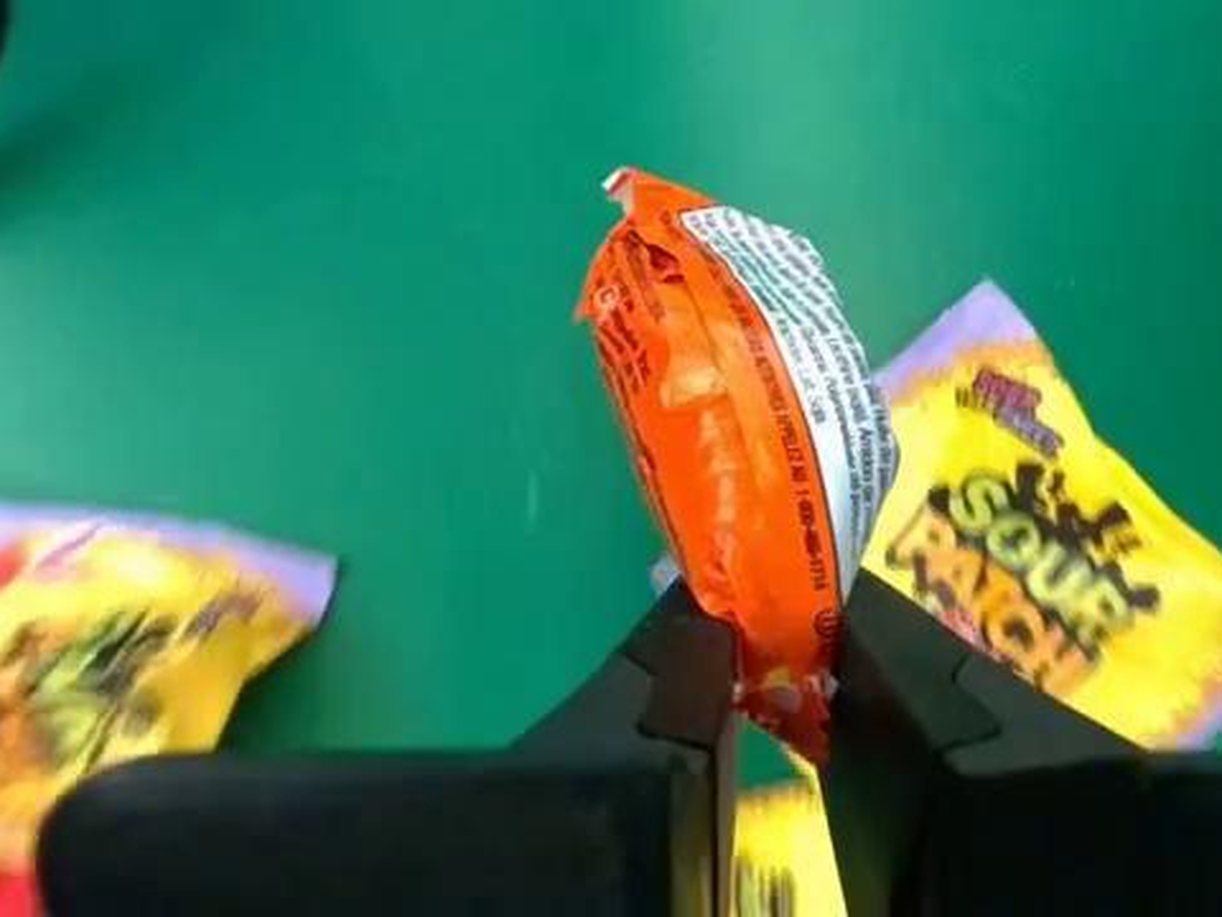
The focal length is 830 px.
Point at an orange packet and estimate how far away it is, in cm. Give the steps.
Position in the image: (729, 352)
Edge pixels: (647, 494), (883, 398)
Apparent size = √((883 − 647)² + (494 − 398)²) = 255 px
Actual size ≈ 2.8 cm
Depth = focal length × actual size ÷ apparent size = 830 × 2.8 ÷ 255 = 9.1 cm
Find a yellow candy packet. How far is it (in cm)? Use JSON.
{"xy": [67, 671], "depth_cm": 12.8}
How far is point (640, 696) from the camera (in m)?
0.066
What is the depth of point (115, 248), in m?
0.159
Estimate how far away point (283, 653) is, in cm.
15.0
